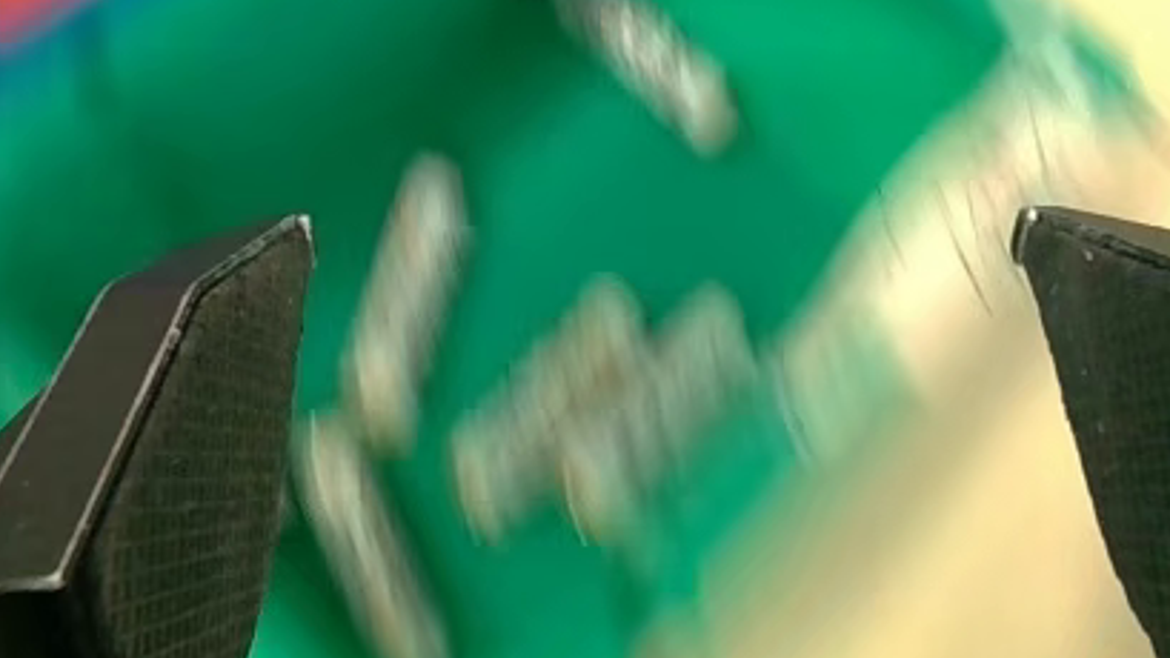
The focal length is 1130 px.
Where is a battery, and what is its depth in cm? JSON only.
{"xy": [359, 536], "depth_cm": 19.2}
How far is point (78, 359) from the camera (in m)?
0.069
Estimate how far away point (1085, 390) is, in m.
0.091
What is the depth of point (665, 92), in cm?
23.6
